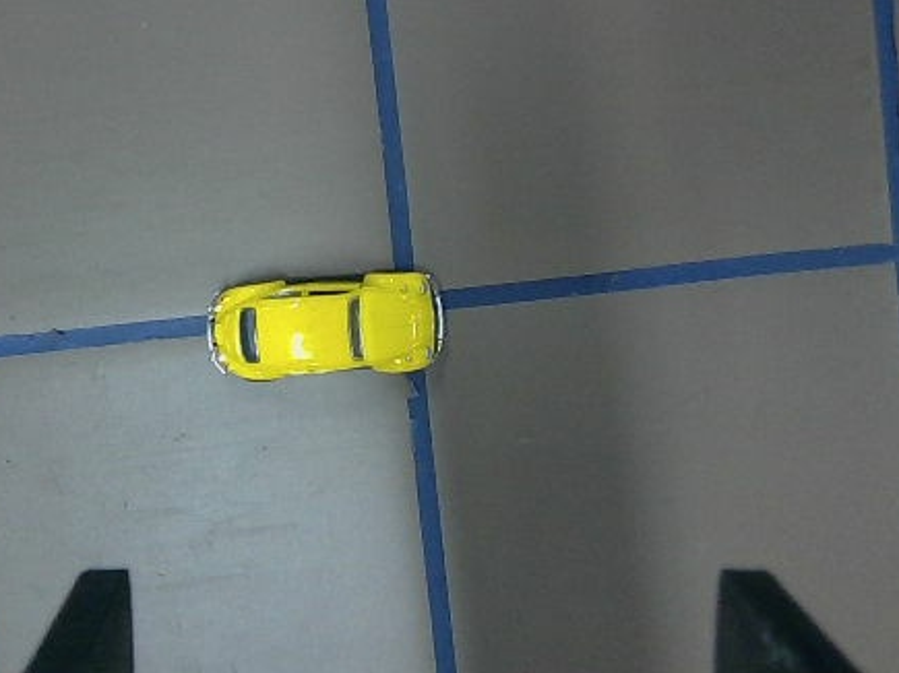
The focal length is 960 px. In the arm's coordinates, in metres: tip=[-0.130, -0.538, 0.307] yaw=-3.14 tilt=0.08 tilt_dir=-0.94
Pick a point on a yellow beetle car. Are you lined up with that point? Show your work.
Yellow beetle car: pixel (275, 329)
Spot straight below the gripper: (398, 347)
Gap right in the image ≈ -0.056 m
Gap up in the image ≈ 0.009 m
Image right, in the arm's axes = (cos(yaw), sin(yaw)) = (cos(-3.14), sin(-3.14)) = (-1.000, -0.002)
Image up, in the arm's axes = (-sin(yaw), cos(yaw)) = (0.002, -1.000)
Move = gap right · image right + gap up · image up = -0.056 · (-1.000, -0.002) + 0.009 · (0.002, -1.000) = (0.056, -0.009) m
Target = tip + move = (-0.130, -0.538) + (0.056, -0.009) = (-0.074, -0.547) m
Distance to move = √(0.056² + (-0.009)²) = 0.057 m
Lined up (within 0.02 m)? 0.057 ≥ 0.02, so no
